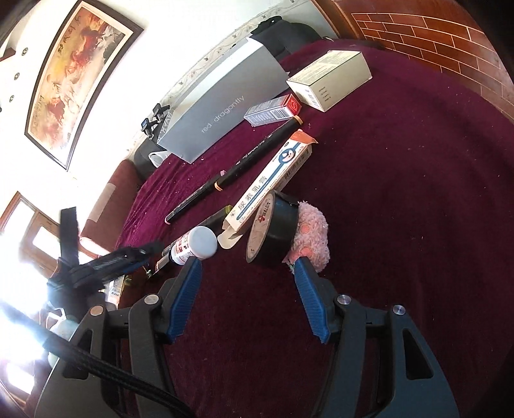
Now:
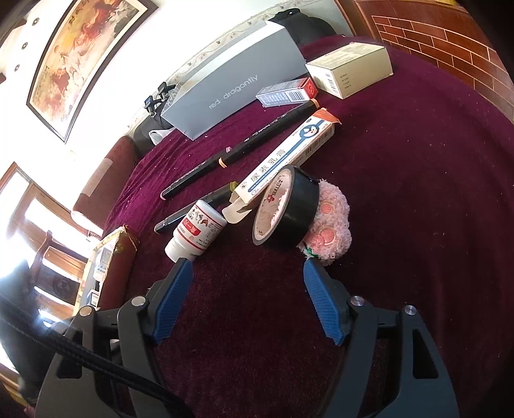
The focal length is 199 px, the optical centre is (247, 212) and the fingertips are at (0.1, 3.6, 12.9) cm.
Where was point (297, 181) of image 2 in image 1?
[277, 207]
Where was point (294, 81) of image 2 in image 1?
[278, 99]
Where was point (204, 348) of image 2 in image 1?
[214, 356]
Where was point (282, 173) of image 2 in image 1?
[267, 198]
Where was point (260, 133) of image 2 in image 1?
[249, 156]
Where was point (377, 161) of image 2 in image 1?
[356, 174]
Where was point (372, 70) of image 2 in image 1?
[350, 78]
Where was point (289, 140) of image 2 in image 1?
[270, 166]
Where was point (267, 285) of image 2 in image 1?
[263, 297]
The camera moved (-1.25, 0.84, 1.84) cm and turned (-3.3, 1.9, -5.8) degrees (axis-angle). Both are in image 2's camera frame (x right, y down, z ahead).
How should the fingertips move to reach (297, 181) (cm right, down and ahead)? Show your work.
Match in image 1: (277, 207)
Lens distortion: small
Corrected for the turn = (277, 207) rotated by (3.3, -1.9, 5.8) degrees = (271, 198)
Disparity in x = 271 - 297 = -26 px
Pixels from centre = 271 - 247 = 24 px
Depth = (focal length * move right - pixels from centre * move ahead) / disparity = (199 * (-1.25) - 24 * 1.84) / (-26) = (-248.75 - 44.16) / (-26) = -292.91 / (-26) = 11.3 cm
Right of the camera = (x - centre x) * depth / focal length = (297 - 247) * 11.3 / 199 = 2.8 cm
Down from the camera = (y - centre y) * depth / focal length = (181 - 212) * 11.3 / 199 = -1.8 cm
From the fingertips = (right, down, depth) - fingertips = (2.8, -1.8, 11.3) - (0.1, 3.6, 12.9) = (2.7, -5.4, -1.6) cm
Would the fingertips close on that exact spot? no
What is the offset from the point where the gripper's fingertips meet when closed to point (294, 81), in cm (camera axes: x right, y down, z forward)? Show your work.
Match in image 1: (278, 99)
Lens distortion: too large to triangulate
Depth by eye ~ 23.0 cm
Right of the camera ~ 6.7 cm
Down from the camera ~ -18.3 cm
From the fingertips = (right, down, depth) - fingertips = (6.7, -18.3, 23.0) - (0.1, 3.6, 12.9) = (6.6, -21.9, 10.1) cm
Would the fingertips close on that exact spot? no
